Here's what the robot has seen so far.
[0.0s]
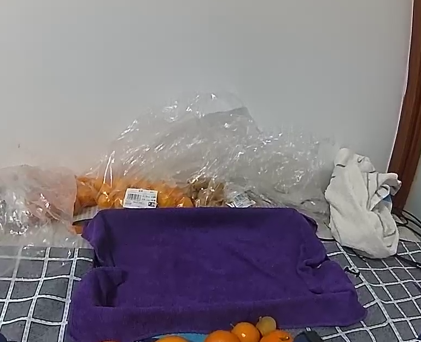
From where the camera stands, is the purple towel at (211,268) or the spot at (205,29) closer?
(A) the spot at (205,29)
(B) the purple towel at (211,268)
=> (B) the purple towel at (211,268)
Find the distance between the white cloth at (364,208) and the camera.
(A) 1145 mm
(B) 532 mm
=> (B) 532 mm
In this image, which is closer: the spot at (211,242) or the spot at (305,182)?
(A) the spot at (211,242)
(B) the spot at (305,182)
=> (A) the spot at (211,242)
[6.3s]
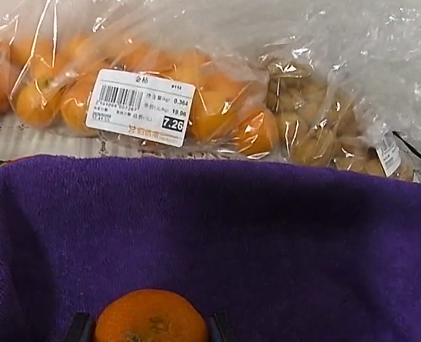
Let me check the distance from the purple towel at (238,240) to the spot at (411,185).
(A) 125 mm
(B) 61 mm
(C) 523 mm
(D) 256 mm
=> (A) 125 mm
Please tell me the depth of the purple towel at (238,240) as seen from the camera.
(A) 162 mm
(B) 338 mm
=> (A) 162 mm
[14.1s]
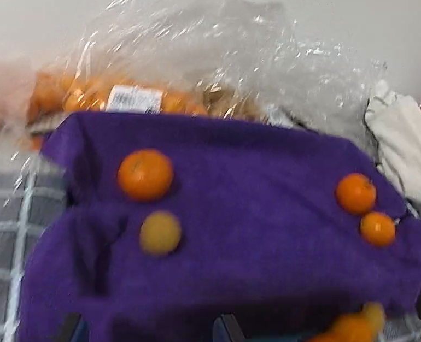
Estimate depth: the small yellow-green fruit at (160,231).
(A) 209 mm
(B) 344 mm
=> (A) 209 mm
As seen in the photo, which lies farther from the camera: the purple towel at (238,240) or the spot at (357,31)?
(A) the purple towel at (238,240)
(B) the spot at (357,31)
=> (B) the spot at (357,31)
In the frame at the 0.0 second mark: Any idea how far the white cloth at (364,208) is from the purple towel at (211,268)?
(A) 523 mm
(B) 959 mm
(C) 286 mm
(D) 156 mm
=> (C) 286 mm
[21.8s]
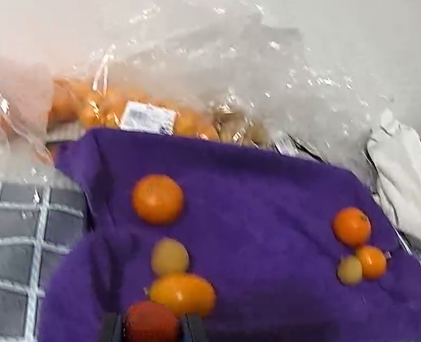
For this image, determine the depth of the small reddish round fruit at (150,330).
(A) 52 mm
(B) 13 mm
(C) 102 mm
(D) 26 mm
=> (C) 102 mm
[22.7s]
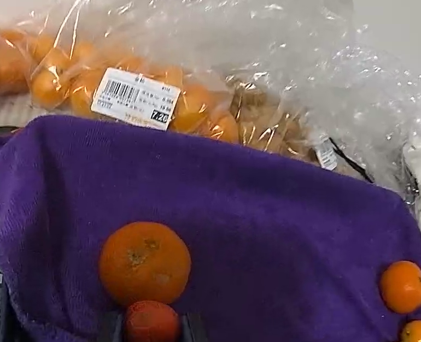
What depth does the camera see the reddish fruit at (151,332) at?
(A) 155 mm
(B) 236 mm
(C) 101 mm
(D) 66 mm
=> (C) 101 mm
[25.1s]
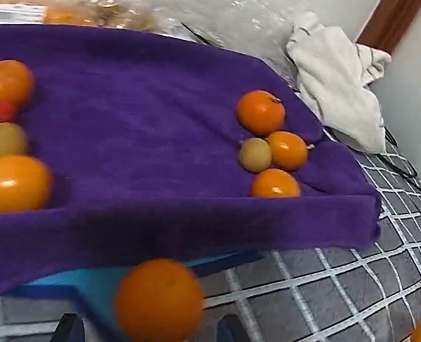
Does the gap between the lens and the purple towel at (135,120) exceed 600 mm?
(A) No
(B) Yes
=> (A) No
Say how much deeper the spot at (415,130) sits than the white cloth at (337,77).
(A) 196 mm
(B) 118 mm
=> (A) 196 mm
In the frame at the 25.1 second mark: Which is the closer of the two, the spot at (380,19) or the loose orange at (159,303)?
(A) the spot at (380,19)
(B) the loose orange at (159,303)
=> (B) the loose orange at (159,303)
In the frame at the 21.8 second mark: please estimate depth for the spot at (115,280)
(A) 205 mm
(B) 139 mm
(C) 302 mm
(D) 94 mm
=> (A) 205 mm
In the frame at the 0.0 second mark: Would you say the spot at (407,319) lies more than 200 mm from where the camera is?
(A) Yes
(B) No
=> (A) Yes
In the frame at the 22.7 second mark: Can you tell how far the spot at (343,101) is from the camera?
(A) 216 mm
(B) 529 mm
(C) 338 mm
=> (C) 338 mm
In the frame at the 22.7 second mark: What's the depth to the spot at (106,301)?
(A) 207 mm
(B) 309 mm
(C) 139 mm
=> (C) 139 mm
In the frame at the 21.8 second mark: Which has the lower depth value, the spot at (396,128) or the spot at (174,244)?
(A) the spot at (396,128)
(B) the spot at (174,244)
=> (B) the spot at (174,244)
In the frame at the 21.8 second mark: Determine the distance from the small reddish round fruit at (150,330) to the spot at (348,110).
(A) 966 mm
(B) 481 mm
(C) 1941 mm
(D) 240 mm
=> (B) 481 mm
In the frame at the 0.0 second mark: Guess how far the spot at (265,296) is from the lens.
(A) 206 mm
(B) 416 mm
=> (B) 416 mm
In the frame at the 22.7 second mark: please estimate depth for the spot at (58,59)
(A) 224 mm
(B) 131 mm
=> (A) 224 mm
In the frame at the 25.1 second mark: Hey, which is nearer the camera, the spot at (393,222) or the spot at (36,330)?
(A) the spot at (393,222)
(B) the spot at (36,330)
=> (B) the spot at (36,330)
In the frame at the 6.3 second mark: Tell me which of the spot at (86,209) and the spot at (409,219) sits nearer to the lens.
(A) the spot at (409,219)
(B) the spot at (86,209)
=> (B) the spot at (86,209)
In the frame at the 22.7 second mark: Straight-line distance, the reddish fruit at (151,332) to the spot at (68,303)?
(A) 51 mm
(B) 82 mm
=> (A) 51 mm
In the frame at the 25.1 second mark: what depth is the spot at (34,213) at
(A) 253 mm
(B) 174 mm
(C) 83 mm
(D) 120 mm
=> (D) 120 mm
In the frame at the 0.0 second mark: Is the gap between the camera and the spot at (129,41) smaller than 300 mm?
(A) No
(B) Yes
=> (A) No
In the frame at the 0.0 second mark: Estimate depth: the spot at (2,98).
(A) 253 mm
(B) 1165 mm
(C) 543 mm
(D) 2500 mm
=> (C) 543 mm
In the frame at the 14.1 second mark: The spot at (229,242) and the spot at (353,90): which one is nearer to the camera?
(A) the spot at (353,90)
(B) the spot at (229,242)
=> (B) the spot at (229,242)
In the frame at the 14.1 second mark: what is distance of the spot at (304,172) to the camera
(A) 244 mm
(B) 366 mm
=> (B) 366 mm
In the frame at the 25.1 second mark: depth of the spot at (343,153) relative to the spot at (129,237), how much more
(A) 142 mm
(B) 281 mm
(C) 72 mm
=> (A) 142 mm
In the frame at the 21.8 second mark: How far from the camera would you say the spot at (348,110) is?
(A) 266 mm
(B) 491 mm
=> (B) 491 mm
